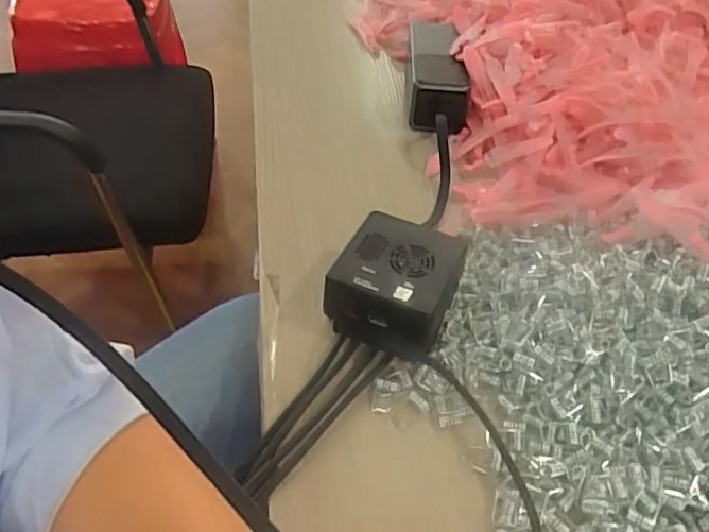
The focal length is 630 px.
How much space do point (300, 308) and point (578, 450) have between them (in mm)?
201

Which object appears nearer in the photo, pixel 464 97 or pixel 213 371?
pixel 213 371

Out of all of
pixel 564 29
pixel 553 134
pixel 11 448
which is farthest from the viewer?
pixel 564 29

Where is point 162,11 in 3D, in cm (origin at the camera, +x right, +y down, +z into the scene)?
(-43.4, -58.1, 150.2)

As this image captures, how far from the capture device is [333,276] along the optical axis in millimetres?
399

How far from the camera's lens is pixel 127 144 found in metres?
1.22

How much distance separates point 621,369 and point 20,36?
151.2 cm

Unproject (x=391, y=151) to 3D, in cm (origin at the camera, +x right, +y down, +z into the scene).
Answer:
(3.5, -10.6, 59.2)

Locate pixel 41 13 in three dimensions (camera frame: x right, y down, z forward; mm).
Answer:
(-646, -523, 1383)

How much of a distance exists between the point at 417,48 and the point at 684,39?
0.834 ft

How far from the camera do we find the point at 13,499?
0.898 ft

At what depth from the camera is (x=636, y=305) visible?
0.40m

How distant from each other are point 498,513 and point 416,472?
1.98 inches

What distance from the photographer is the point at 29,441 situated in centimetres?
27.0

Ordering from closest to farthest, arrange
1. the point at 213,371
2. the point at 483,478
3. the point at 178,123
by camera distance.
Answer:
1. the point at 483,478
2. the point at 213,371
3. the point at 178,123

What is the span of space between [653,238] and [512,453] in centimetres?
20.2

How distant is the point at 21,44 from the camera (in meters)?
1.44

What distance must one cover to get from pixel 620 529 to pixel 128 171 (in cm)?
109.6

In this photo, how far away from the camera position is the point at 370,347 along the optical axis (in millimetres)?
415

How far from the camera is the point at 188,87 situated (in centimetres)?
128.2

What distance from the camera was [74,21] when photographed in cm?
138.9

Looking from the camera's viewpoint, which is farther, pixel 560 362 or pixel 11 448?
pixel 560 362

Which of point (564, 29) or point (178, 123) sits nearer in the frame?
point (564, 29)
